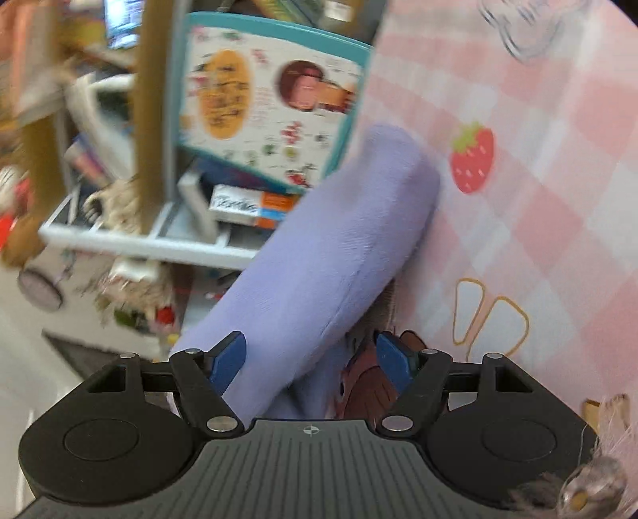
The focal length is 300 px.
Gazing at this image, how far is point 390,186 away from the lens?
6.22 inches

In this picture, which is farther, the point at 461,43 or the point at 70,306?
the point at 70,306

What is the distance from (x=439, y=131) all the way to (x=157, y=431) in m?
0.206

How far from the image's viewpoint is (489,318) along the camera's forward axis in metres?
0.115

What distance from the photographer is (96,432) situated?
0.144 feet

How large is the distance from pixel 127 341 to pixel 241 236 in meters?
1.259

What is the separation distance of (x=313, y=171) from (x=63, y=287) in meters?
1.286

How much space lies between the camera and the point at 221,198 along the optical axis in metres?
0.514

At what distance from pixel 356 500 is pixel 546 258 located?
0.105 metres

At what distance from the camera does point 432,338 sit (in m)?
0.155

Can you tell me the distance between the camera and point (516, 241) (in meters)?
0.104

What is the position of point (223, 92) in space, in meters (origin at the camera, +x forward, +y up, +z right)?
(0.373, 0.257, -0.127)

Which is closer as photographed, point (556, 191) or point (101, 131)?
point (556, 191)

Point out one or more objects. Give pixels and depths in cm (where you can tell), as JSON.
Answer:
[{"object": "lavender garment", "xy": [331, 248]}, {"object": "tablecloth", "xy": [538, 240], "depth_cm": 9.2}]

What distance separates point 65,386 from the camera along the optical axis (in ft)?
5.889

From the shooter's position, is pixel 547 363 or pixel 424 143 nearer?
pixel 547 363

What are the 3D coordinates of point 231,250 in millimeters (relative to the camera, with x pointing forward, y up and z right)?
(563, 33, -151)

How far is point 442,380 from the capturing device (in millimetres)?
73
